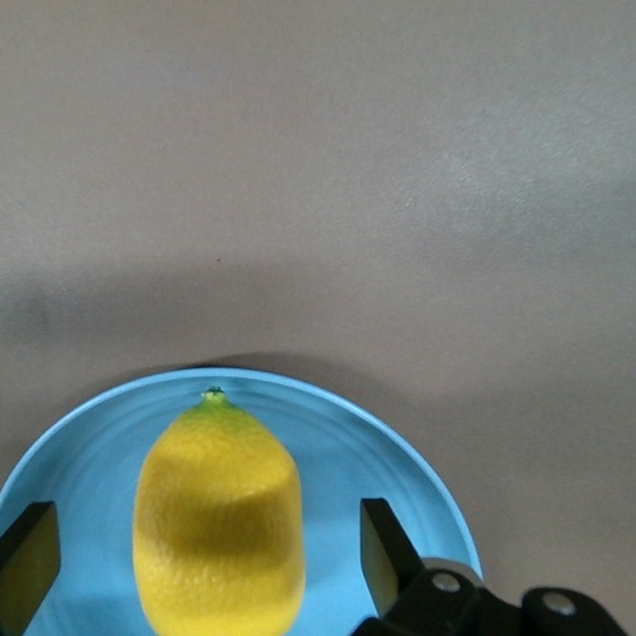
Operator: How far back from the lens is the lemon at (219, 562)?
Robot: 15.1 cm
Operator: Would moving the gripper 5 cm in its pointing direction leave it still before the blue plate at (84, 464)? Yes or no?
Robot: No
Operator: The blue plate at (84, 464), left or right of the fingertips, and how much?
Robot: 5.2 cm left
Operator: Aligning with the lemon at (219, 562). Lateral correction? Vertical correction?
Robot: 0.3 cm right, 1.0 cm down
